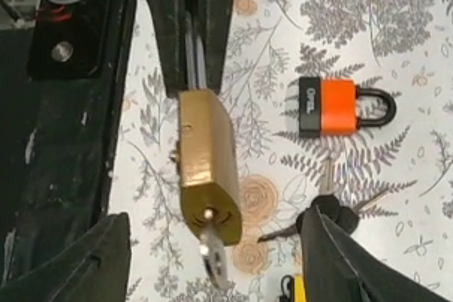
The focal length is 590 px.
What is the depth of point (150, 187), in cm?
46.0
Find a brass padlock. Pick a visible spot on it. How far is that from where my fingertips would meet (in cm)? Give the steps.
Where the fingertips would meet: pixel (216, 227), depth ~ 14.9 cm
Brass padlock: pixel (207, 133), depth ~ 12.8 cm
Ahead = object depth - fingertip depth = 12.8 - 14.9 = -2.1 cm
Right of the fingertips ~ -0.2 cm
Down from the fingertips ~ -2.3 cm
Distance = sqrt(ahead**2 + right**2 + down**2) = sqrt((-2.1)**2 + (-0.2)**2 + (-2.3)**2) = 3.1 cm
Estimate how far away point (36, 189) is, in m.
0.48
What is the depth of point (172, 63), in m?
0.16
